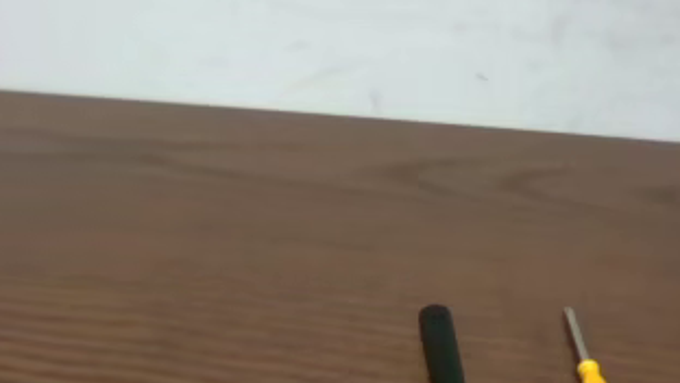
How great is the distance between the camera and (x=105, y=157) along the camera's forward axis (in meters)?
0.560

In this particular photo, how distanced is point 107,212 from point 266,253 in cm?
11.9

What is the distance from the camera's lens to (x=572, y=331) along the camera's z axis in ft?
1.192

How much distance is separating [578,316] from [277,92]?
0.339 m

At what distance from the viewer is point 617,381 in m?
0.334

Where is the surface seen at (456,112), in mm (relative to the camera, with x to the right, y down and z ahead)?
(100, -67, 600)

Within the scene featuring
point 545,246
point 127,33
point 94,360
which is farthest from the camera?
point 127,33

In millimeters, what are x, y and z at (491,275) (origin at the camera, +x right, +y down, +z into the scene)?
(91, 50, 417)

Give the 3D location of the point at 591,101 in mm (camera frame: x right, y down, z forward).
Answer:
(210, -75, 576)

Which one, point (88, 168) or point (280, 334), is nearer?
point (280, 334)

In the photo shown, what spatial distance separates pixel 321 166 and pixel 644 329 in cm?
26.8

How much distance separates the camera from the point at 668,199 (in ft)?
1.633

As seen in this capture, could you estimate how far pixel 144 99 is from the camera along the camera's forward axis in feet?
2.126

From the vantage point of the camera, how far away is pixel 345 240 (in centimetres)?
45.3

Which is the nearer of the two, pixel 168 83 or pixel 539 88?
pixel 539 88

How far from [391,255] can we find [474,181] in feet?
0.390

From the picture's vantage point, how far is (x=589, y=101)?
57.6 cm

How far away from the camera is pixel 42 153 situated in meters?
0.568

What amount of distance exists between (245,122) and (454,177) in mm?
193

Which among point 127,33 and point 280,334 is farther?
point 127,33

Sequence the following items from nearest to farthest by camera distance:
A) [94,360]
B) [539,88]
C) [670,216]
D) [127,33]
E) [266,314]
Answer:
1. [94,360]
2. [266,314]
3. [670,216]
4. [539,88]
5. [127,33]

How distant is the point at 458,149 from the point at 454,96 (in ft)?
0.163

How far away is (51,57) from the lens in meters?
0.645
